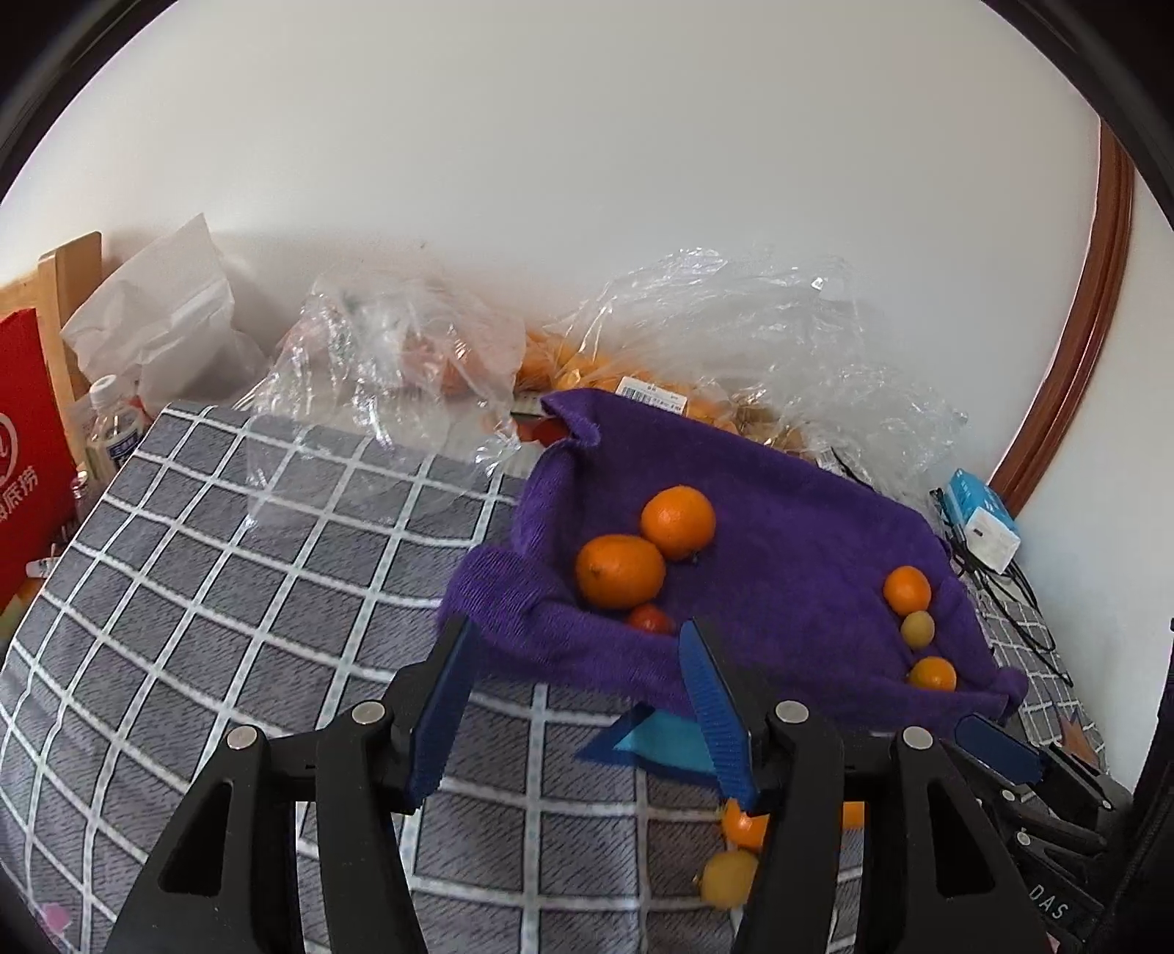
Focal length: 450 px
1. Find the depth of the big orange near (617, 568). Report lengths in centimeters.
19.6
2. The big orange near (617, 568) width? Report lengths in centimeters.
4.1
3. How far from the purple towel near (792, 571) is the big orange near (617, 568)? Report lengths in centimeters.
14.6
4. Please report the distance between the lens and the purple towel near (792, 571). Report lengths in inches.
10.7
